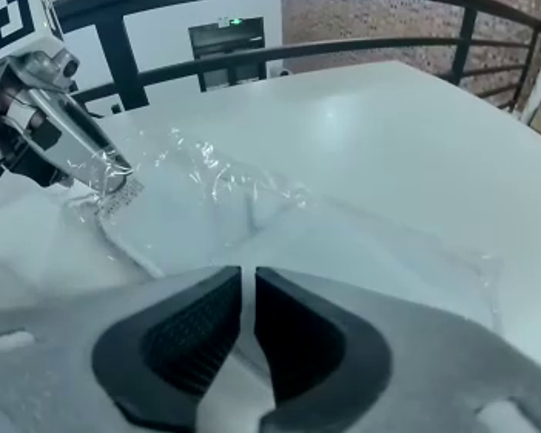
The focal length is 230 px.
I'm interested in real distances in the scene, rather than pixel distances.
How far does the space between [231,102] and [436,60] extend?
120.28 inches

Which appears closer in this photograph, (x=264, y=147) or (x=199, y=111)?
(x=264, y=147)

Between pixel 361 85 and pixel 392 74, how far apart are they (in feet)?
0.341

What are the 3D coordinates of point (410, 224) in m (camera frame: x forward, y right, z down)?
(0.181, 0.114, 0.011)

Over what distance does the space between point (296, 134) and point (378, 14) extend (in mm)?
3620

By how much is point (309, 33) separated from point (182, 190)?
515.5 cm

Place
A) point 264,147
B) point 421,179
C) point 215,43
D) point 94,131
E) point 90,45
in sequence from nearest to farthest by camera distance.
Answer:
point 94,131, point 421,179, point 264,147, point 90,45, point 215,43

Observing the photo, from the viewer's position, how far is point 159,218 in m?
0.189

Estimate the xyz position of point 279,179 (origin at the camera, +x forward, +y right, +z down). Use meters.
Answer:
(0.218, 0.009, -0.034)

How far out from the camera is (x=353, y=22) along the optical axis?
8.868 ft

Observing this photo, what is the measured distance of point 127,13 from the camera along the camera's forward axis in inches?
11.86

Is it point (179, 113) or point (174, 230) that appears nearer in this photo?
point (174, 230)

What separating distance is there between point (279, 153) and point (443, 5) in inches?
122.25

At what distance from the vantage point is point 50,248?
163mm

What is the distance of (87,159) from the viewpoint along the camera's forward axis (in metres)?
0.144

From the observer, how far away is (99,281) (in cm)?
15.1

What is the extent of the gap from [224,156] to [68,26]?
0.476m

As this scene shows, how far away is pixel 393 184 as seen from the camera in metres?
0.209

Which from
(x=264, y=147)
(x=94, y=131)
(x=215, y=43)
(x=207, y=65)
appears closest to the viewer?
(x=94, y=131)

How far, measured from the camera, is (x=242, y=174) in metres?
0.222

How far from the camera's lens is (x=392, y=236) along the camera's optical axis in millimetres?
176

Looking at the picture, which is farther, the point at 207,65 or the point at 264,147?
the point at 207,65

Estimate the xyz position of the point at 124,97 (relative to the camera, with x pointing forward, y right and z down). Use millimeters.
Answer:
(445, -357, -270)
